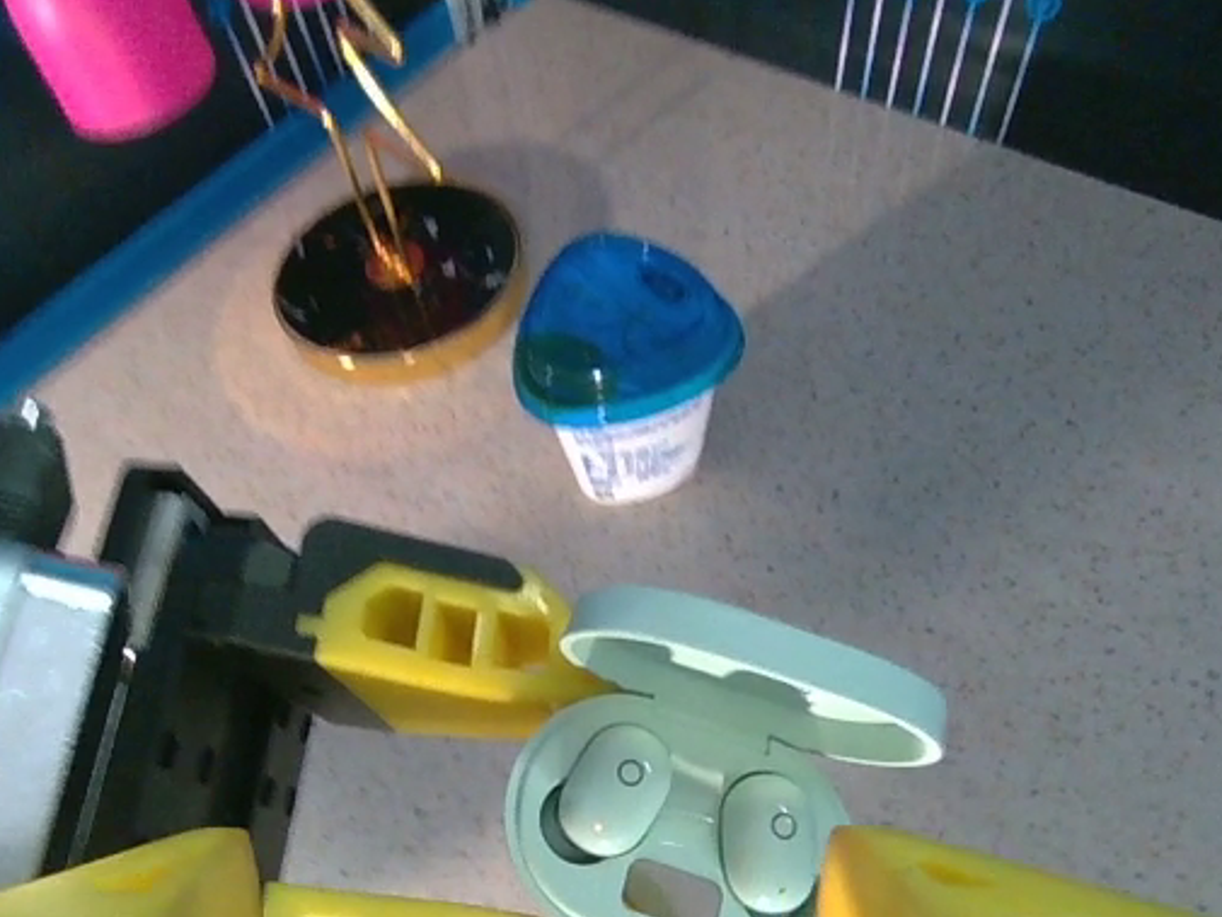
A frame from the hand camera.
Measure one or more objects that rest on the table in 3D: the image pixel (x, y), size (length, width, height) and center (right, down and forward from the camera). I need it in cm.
- blue-lidded white container: [623, 347]; [9.4, 8.5, 10.9]; [0.7, -3.0, 45.1] cm

